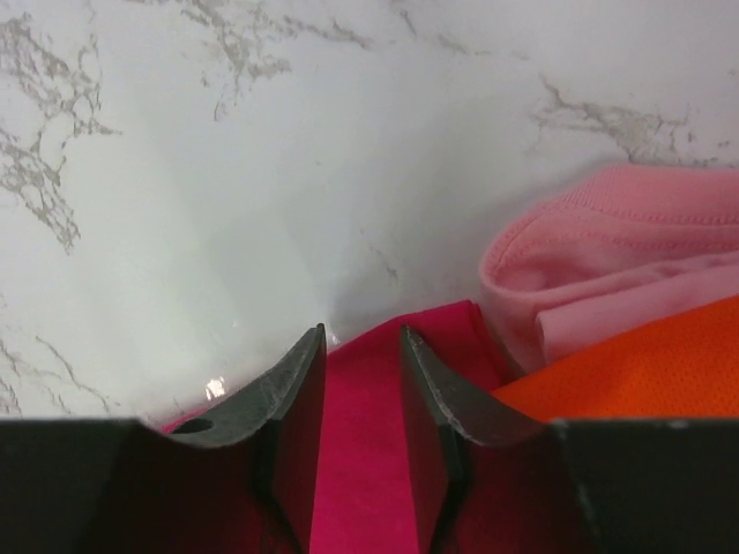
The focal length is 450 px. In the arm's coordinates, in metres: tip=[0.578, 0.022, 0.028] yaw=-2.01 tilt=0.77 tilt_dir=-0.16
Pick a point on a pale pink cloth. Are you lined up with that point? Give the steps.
Pale pink cloth: pixel (612, 248)
Where the gripper would land if lowered straight down: (367, 335)
Gap right in the image ≈ 0.072 m
Gap up in the image ≈ 0.032 m
Image right, in the arm's axes = (cos(yaw), sin(yaw)) = (cos(-2.01), sin(-2.01)) = (-0.425, -0.905)
Image up, in the arm's axes = (-sin(yaw), cos(yaw)) = (0.905, -0.425)
Move = gap right * image right + gap up * image up = 0.072 * (-0.425, -0.905) + 0.032 * (0.905, -0.425) = (-0.002, -0.079) m
Target = tip + move = (0.578, 0.022) + (-0.002, -0.079) = (0.576, -0.057) m
Length of the move = sqrt((-0.002)^2 + (-0.079)^2) = 0.079 m
Lined up (within 0.02 m)? 0.079 >= 0.02, so no
